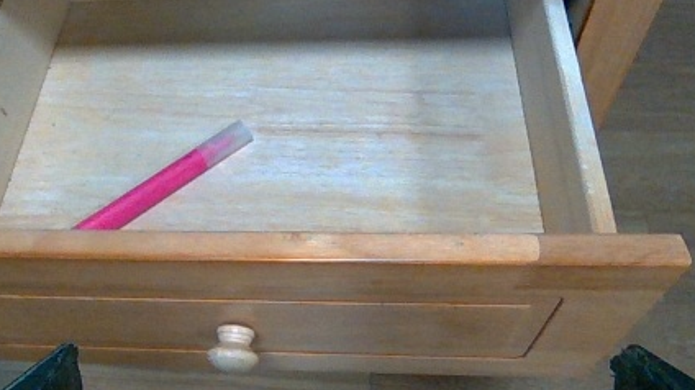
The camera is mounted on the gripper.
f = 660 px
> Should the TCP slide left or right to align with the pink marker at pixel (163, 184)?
Left
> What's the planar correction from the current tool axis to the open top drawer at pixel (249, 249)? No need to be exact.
2 centimetres left, 7 centimetres down
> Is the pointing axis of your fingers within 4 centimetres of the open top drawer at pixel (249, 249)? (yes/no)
No
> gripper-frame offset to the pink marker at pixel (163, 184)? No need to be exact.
8 centimetres left, 12 centimetres down, 28 centimetres forward
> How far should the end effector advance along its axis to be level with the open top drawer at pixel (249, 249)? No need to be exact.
14 centimetres
